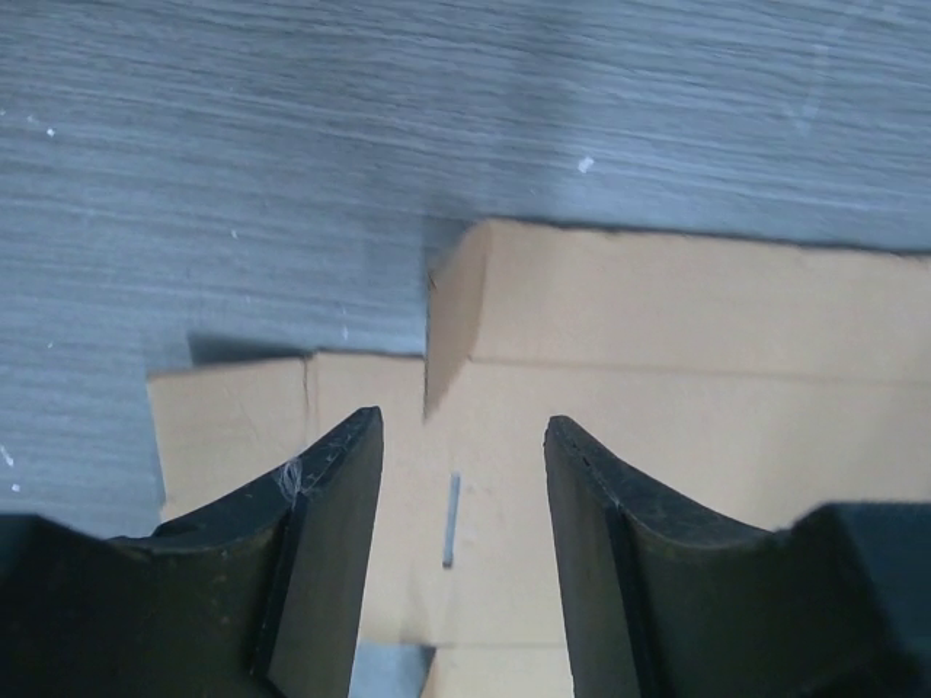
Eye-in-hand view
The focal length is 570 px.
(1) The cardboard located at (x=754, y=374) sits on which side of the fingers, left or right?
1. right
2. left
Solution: 1.
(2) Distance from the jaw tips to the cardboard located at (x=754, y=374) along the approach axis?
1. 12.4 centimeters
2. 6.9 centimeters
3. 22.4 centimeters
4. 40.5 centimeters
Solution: 2.
